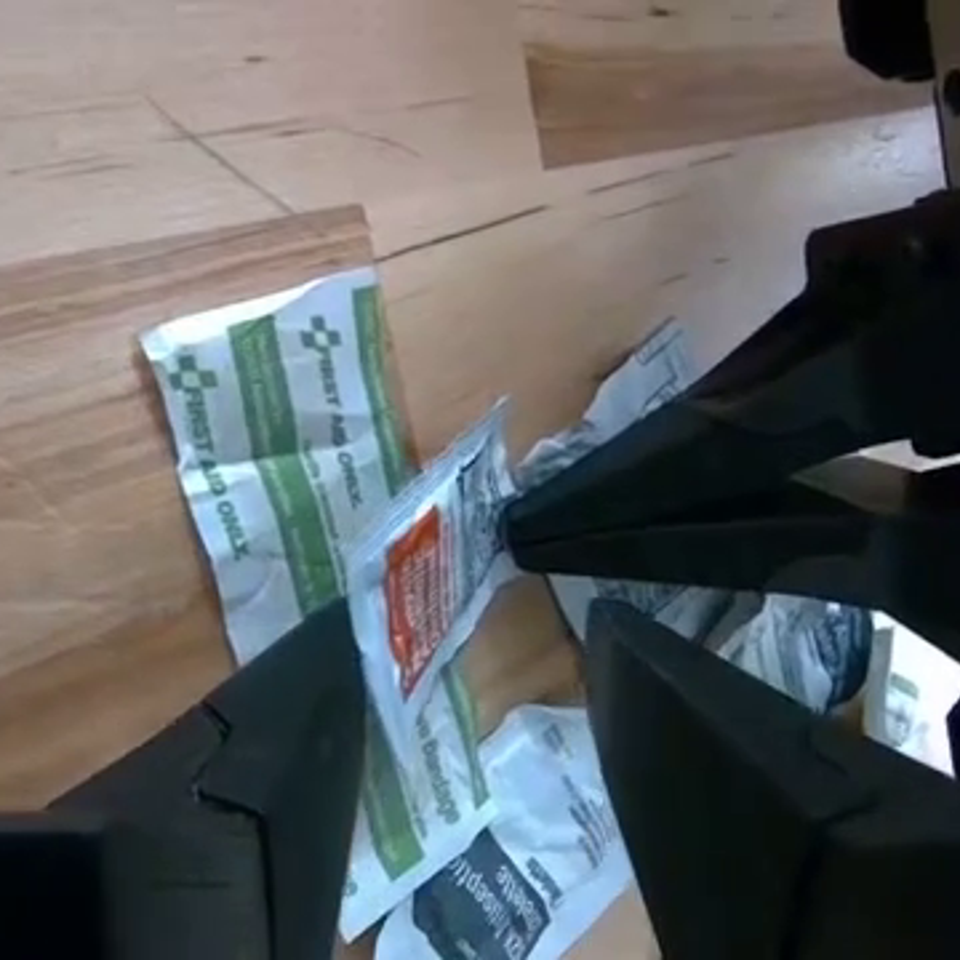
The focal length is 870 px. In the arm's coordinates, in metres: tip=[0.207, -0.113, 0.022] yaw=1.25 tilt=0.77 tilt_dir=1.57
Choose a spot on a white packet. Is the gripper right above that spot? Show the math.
White packet: pixel (428, 558)
Where the gripper would land: (373, 606)
Offset right in the picture ≈ 0.011 m
Offset up in the picture ≈ 0.005 m
Picture right, in the arm's axes = (cos(yaw), sin(yaw)) = (cos(1.25), sin(1.25)) = (0.315, 0.949)
Picture up, in the arm's axes = (-sin(yaw), cos(yaw)) = (-0.949, 0.315)
Move = offset right × picture right + offset up × picture up = 0.011 × (0.315, 0.949) + 0.005 × (-0.949, 0.315) = (-0.001, 0.012) m
Goal = tip + move = (0.207, -0.113) + (-0.001, 0.012) = (0.206, -0.101) m
Length of the move = √((-0.001)² + 0.012²) = 0.012 m
Lined up (within 0.02 m)? 0.012 < 0.02, so yes
